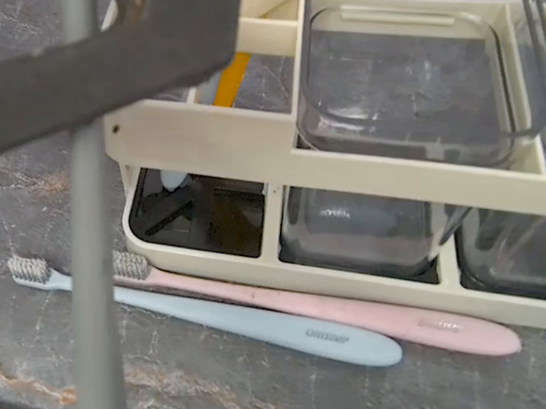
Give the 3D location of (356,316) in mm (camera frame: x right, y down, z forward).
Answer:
(34, 47, 267)

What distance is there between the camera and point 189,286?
26.6cm

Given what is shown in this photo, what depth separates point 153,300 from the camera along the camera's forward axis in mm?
259

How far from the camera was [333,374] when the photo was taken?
26.0 centimetres

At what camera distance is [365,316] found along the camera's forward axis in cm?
26.7

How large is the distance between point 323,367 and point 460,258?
0.254 ft

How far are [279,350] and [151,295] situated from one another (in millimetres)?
63

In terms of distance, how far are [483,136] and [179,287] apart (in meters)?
0.139

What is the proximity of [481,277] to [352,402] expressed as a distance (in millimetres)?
77

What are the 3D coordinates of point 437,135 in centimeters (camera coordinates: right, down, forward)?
(5.2, -2.2, 20.6)

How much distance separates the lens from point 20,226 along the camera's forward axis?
0.907ft

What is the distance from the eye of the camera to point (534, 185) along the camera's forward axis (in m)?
0.201

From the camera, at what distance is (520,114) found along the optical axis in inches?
8.35

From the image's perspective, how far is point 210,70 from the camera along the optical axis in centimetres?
7.5

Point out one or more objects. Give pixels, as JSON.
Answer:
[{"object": "grey toothbrush", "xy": [91, 250]}]
